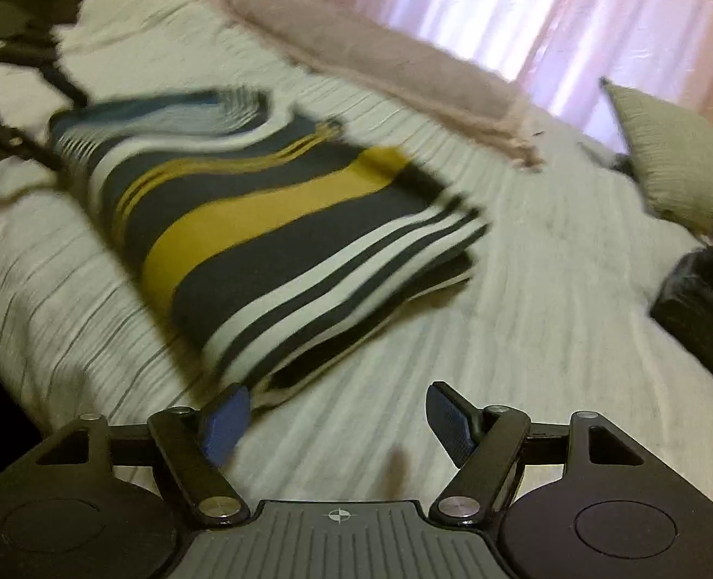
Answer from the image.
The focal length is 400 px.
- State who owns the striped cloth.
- Can't tell from the photo.
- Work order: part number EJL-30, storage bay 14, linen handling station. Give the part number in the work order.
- The part number is EJL-30.
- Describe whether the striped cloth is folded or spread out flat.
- Folded.
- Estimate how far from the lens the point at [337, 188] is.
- Approximately 26.5 cm
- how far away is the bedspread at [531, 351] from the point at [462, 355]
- Approximately 7.7 cm
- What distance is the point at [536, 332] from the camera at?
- Approximately 34.6 cm
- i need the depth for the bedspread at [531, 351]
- Approximately 32.5 cm
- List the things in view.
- Striped cloth, bed with a pale cover, pillows, sheer curtain, dark object at the right edge, black gripper parts.
